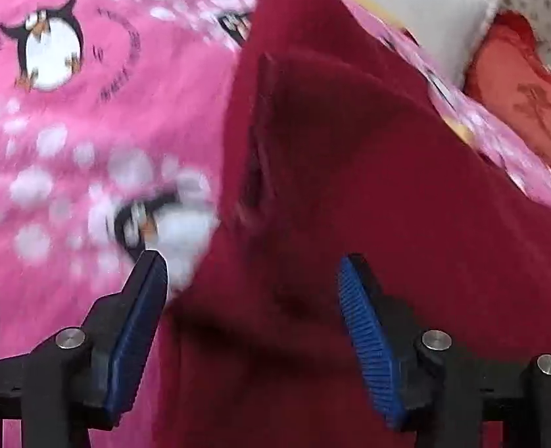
Q: Estimate depth: point <149, 320>.
[A] 963 millimetres
[B] 212 millimetres
[C] 452 millimetres
[D] 99 millimetres
A: D
Q: I need to know: is point <106, 101> over 70 millimetres from the camera?
[A] Yes
[B] No
A: A
Q: Please give distance of point <233, 158> from point <500, 395>.
[A] 118 millimetres
[B] 63 millimetres
A: A
Q: What's the as-the-crow-flies distance from point <118, 200> to point <43, 0>?
[A] 112 millimetres
[B] 245 millimetres
[C] 535 millimetres
[D] 51 millimetres
A: A
Q: what's the real distance point <106, 101> to point <149, 320>
[A] 100 millimetres
[B] 66 millimetres
A: A
Q: Report the depth value at point <43, 0>.
[A] 70 millimetres
[B] 153 millimetres
A: B
Q: Is point <500, 395> further back in the scene than point <118, 200>?
[A] Yes
[B] No
A: B
Q: From the camera, how far is point <375, 242>?
[A] 153 millimetres
[B] 296 millimetres
A: A
